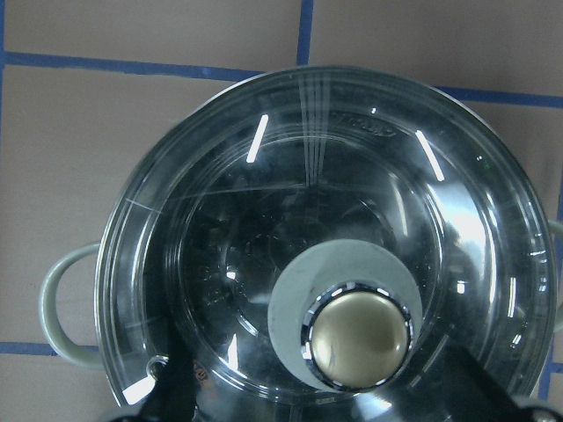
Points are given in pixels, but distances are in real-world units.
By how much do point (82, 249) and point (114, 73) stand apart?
0.165m

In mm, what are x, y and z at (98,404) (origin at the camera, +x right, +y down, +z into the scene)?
(-159, 166, 346)

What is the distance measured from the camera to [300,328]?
0.555 feet

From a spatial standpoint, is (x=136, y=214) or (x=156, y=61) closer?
(x=136, y=214)

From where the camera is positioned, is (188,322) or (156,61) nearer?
(188,322)

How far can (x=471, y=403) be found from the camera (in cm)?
12.3

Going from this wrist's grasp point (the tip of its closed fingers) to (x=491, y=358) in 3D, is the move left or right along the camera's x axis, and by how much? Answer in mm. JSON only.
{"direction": "right", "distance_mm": 106}

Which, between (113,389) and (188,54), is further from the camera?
(188,54)

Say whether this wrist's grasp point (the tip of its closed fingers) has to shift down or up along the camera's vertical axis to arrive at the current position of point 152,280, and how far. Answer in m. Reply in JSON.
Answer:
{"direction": "up", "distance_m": 0.020}

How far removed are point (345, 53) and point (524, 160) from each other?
0.180 m

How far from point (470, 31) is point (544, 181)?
0.144 metres

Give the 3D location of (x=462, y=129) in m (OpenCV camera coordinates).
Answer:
(0.092, -0.042, 0.211)

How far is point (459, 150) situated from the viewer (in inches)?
8.53

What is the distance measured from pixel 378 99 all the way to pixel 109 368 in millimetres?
195

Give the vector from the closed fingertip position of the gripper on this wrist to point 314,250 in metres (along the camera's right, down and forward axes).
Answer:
(0.001, -0.040, 0.024)

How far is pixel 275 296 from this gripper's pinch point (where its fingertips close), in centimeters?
3.4

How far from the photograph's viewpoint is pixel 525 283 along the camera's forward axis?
0.223 m

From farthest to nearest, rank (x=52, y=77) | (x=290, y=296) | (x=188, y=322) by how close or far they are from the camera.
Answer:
(x=52, y=77), (x=188, y=322), (x=290, y=296)

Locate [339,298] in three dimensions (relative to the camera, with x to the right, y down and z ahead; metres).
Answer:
(0.021, 0.034, 0.158)

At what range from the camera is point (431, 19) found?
336mm

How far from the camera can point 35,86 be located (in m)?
0.324

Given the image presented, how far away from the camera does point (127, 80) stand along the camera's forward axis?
327 millimetres

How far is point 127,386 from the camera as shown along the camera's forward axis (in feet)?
0.676

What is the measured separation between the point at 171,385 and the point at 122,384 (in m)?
0.104

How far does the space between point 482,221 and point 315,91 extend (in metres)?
0.118

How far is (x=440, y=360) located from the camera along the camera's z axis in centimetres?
25.1

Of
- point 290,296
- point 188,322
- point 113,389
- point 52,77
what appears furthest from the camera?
point 52,77
